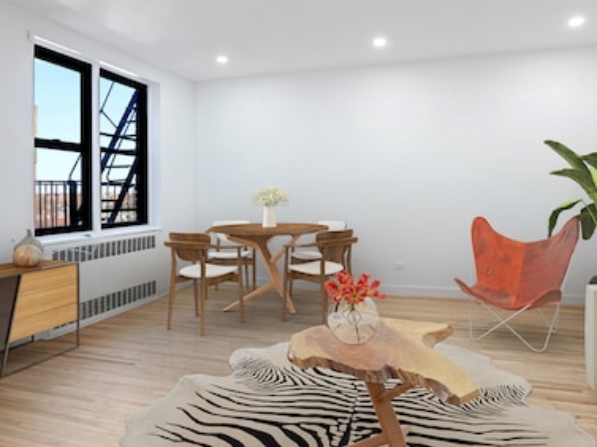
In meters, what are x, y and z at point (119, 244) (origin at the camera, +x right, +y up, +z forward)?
(-1.92, -0.22, 4.97)

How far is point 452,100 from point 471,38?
0.85 m

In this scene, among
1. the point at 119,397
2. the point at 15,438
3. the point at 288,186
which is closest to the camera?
the point at 15,438

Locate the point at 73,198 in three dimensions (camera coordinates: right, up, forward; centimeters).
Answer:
(-229, 26, 470)

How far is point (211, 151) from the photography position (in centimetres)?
631

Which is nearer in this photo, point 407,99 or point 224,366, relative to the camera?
point 224,366

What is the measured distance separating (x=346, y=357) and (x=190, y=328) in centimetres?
267

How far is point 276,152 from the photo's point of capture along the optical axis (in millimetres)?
5996

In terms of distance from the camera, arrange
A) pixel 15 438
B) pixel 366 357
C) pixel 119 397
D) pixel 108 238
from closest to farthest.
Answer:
1. pixel 366 357
2. pixel 15 438
3. pixel 119 397
4. pixel 108 238

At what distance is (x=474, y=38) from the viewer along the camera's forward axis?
4.54 metres

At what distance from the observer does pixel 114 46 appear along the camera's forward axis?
15.8 feet

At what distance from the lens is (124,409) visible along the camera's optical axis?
9.00 ft

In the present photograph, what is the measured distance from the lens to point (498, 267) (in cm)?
424

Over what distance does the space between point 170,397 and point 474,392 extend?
1.89 metres

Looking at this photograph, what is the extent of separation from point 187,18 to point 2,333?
2861 mm

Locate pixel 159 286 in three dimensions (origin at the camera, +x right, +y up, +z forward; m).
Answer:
(-1.70, -0.75, 5.65)

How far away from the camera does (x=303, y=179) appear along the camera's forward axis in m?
5.89

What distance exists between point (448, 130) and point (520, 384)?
3.14 metres

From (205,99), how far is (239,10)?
2.63 m

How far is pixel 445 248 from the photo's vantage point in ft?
17.6

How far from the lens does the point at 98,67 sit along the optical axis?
4.77 metres

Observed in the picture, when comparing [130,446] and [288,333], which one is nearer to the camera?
[130,446]

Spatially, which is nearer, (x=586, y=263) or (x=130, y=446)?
(x=130, y=446)
